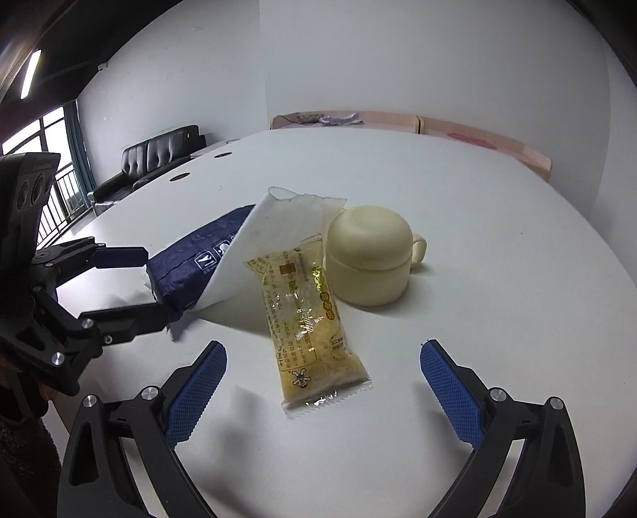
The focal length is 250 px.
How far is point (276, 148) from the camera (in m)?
0.626
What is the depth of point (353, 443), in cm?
9.7
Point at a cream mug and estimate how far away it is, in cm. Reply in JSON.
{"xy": [372, 249], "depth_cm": 15.3}
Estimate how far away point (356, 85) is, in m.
1.199
